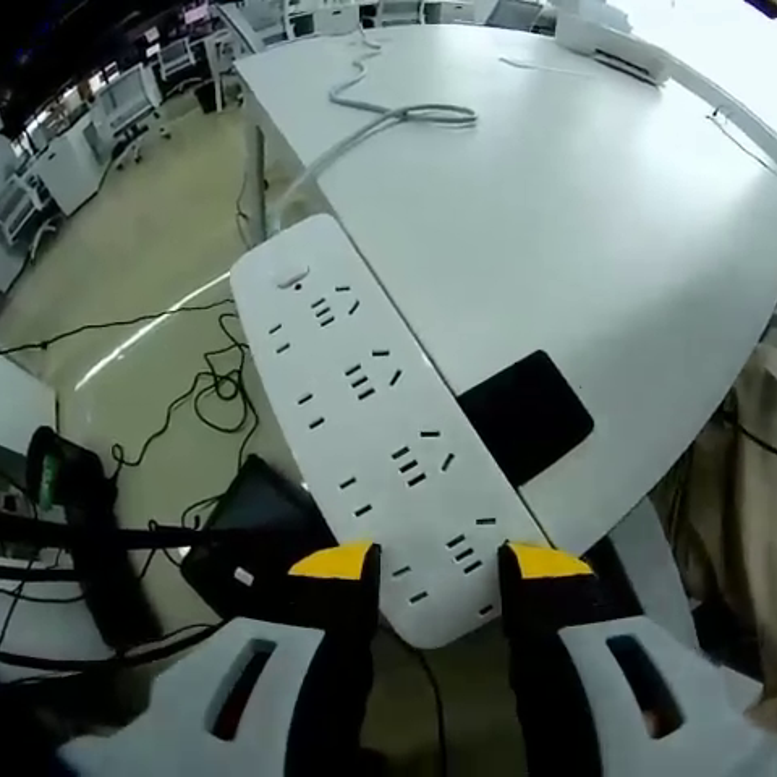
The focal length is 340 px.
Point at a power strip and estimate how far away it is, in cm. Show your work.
Position in the image: (371, 429)
Endpoints: (303, 478), (446, 386)
Size in the image = sqrt((446 - 303)**2 + (478 - 386)**2) = 170 px
Actual size ~ 7.2 cm
Distance from the camera = focal length * actual size / size in the image = 340 * 7.2 / 170 = 14.4 cm
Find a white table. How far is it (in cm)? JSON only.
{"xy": [606, 211], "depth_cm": 22.3}
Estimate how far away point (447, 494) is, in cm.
12.9
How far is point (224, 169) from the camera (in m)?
1.35
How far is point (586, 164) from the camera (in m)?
0.25
